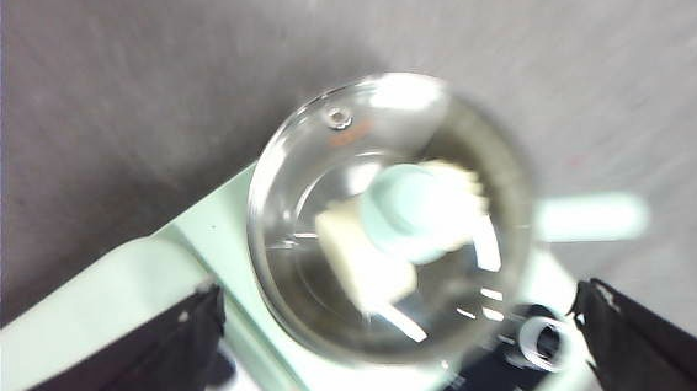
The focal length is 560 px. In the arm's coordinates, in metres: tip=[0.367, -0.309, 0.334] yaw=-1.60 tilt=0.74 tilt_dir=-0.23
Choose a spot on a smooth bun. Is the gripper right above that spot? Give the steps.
Smooth bun: pixel (363, 257)
Spot straight below the gripper: (347, 344)
Gap right in the picture ~ 0.008 m
Gap up in the picture ~ 0.043 m
Picture right, in the arm's axes = (cos(yaw), sin(yaw)) = (cos(-1.60), sin(-1.60)) = (-0.029, -1.000)
Picture up, in the arm's axes = (-sin(yaw), cos(yaw)) = (1.000, -0.029)
Move = gap right * picture right + gap up * picture up = 0.008 * (-0.029, -1.000) + 0.043 * (1.000, -0.029) = (0.043, -0.009) m
New position = tip + move = (0.367, -0.309) + (0.043, -0.009) = (0.410, -0.318) m
Distance to move = sqrt(0.043**2 + (-0.009)**2) = 0.044 m
Lined up (within 0.02 m)? 0.044 >= 0.02, so no
